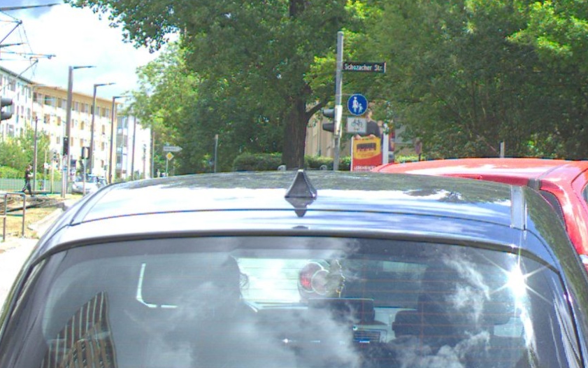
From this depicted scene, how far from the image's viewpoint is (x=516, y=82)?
5067 cm

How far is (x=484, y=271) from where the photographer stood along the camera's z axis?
4933mm

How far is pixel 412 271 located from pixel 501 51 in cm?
4480

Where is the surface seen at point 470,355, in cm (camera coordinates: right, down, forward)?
(38, 37, 516)

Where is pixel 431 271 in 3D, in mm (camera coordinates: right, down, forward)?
(281, 177, 4926)

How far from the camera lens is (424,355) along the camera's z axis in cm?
528

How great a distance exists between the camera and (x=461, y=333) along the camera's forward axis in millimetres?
6098

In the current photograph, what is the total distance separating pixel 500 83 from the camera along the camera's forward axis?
53.2 m

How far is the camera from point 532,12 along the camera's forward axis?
4554 cm

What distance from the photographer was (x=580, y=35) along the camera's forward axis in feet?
144

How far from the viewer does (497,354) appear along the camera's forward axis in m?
5.19

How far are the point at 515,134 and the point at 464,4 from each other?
3.26 m

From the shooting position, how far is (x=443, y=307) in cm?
610

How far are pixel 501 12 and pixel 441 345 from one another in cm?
4175

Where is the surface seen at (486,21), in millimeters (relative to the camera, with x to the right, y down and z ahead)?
(3909, -3284, 48743)

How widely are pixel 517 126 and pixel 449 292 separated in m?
46.3
